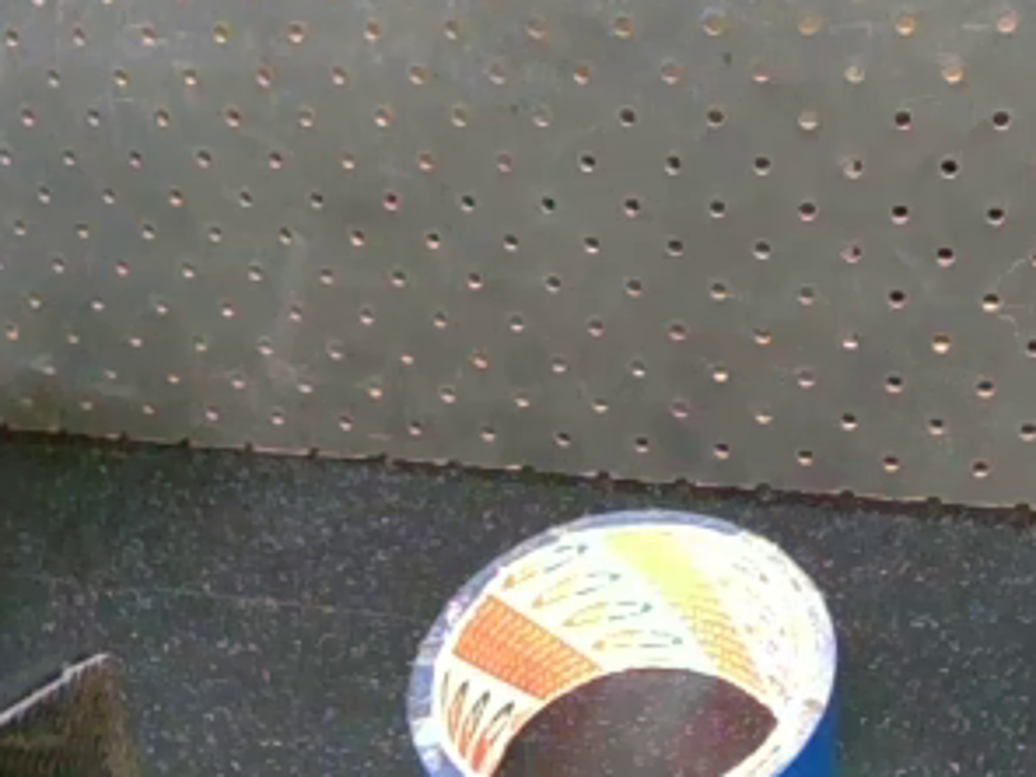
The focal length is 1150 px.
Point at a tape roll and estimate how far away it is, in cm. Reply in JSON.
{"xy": [649, 589], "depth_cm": 28.0}
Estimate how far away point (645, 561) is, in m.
0.27
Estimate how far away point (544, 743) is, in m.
0.28
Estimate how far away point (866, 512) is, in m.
0.35
